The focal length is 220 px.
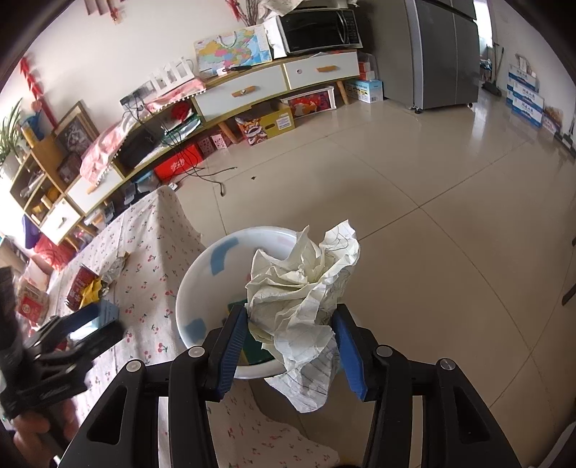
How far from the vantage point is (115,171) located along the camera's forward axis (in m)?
0.867

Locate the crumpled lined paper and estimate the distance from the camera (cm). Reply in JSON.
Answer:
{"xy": [306, 310], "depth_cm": 10.4}

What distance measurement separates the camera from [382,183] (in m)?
0.710

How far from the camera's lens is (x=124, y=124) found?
29.88 inches

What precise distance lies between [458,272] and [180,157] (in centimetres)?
135.3

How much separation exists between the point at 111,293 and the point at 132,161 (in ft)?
3.423

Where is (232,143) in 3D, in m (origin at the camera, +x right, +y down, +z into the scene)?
(-0.330, -0.633, 1.142)

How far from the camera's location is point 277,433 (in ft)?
0.810

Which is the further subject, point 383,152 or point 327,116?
point 327,116

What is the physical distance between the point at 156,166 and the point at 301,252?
1.281 m

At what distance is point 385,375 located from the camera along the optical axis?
0.063 m

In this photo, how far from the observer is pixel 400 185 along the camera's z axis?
687mm

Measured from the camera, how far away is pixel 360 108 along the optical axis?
1106 millimetres

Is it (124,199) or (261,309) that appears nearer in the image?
(261,309)

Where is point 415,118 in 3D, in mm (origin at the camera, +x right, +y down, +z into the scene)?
(722, -769, 945)

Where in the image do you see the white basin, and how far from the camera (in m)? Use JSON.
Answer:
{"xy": [202, 284], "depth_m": 0.282}

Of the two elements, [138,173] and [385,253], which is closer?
[385,253]

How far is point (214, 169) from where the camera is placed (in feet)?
3.376

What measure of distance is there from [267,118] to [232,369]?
3.872ft
